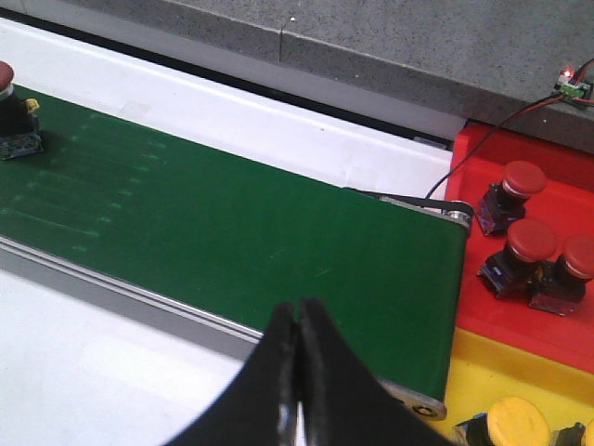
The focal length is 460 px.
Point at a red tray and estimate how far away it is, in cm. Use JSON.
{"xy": [560, 338], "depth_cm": 39.9}
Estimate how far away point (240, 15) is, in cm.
50.0
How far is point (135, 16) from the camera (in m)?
0.538
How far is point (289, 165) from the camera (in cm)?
50.3
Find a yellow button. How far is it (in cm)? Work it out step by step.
Location: (516, 423)
Opposite edges: (487, 421), (545, 421)
Span in the image = 545 - 487 = 58 px
Physical span ~ 3.6 cm
Distance = focal length * physical span / span in the image = 460 * 3.6 / 58 = 28.6 cm
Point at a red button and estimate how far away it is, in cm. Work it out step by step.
Location: (531, 239)
Opposite edges: (508, 240), (556, 240)
Span in the image = 556 - 508 = 48 px
Physical span ~ 3.7 cm
Distance = focal length * physical span / span in the image = 460 * 3.7 / 48 = 35.5 cm
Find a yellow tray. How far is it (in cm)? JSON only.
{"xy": [489, 371], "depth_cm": 37.6}
